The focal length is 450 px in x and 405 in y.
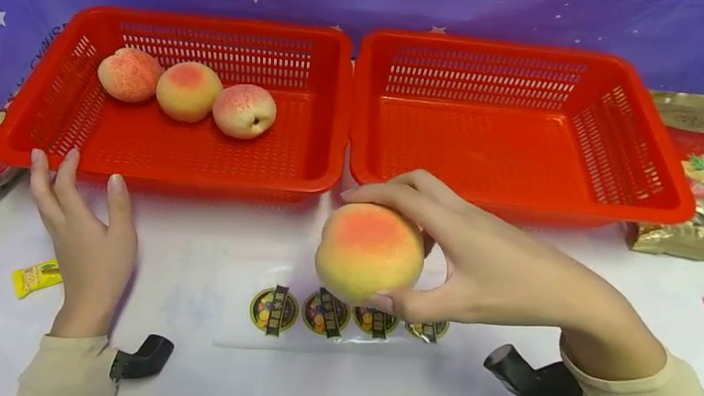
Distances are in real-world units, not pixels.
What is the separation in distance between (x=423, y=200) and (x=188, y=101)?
36.4cm

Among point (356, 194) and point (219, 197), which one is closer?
point (356, 194)

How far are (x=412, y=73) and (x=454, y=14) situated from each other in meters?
0.098

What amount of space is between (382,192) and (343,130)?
0.636 ft

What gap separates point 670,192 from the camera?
49.9 cm

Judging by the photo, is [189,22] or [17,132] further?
[189,22]

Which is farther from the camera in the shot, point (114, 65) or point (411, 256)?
point (114, 65)

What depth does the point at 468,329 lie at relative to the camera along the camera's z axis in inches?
19.02

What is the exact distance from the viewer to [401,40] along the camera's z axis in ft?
1.852

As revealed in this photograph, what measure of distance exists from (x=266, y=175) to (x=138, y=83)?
20.3cm

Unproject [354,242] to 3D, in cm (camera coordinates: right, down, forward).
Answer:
(0.1, 3.1, 29.1)

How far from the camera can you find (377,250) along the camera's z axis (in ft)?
0.947

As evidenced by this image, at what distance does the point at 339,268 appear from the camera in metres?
0.295

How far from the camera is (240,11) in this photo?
0.576 metres

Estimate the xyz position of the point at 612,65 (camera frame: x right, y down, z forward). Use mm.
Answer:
(321, -183, 572)

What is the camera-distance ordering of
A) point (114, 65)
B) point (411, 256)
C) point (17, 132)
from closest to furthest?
1. point (411, 256)
2. point (17, 132)
3. point (114, 65)

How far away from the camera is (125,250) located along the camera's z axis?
40.8cm

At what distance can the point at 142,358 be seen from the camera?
1.320ft

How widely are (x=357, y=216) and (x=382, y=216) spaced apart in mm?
16

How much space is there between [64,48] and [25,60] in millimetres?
131

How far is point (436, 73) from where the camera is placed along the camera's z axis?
62.3 cm

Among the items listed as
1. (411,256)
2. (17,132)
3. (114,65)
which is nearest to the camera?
(411,256)

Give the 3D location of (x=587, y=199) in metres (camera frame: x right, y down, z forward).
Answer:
(0.288, 0.001, 0.587)
